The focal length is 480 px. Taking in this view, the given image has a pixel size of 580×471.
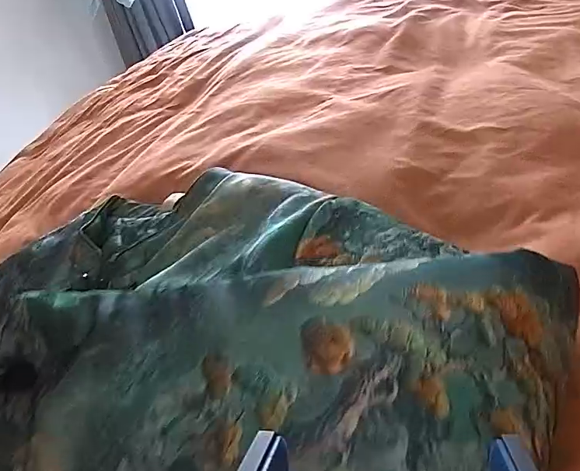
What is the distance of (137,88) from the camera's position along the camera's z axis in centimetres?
100.1

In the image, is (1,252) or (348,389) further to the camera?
(1,252)

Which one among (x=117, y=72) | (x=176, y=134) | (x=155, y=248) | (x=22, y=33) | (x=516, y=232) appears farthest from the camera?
(x=117, y=72)

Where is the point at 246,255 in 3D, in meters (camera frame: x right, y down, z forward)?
(-0.027, 0.012, 0.296)

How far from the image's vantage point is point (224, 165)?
47.7cm

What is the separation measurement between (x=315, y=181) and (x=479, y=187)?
0.438 ft

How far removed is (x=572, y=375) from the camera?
18.5 centimetres

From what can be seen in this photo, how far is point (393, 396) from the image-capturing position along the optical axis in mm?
165

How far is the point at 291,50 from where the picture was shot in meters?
0.797

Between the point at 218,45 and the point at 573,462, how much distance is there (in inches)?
42.80

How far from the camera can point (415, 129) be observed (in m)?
0.422

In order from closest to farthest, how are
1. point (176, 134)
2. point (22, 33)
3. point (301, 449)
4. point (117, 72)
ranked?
point (301, 449) < point (176, 134) < point (22, 33) < point (117, 72)

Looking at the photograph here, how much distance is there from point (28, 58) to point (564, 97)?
2.327 m

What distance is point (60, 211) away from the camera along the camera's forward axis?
57.5 cm

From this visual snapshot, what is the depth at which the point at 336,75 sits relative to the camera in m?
0.606

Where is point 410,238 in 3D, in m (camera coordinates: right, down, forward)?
(0.069, 0.001, 0.270)

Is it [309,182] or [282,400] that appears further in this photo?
[309,182]

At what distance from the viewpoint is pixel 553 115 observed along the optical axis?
37.9 cm

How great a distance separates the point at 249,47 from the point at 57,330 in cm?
75.8

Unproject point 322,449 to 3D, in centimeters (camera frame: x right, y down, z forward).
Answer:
(1.0, 7.7, 16.0)

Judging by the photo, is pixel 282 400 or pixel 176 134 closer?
pixel 282 400

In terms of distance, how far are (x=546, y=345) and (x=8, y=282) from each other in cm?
46.4

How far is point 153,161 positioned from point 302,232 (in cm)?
33.7
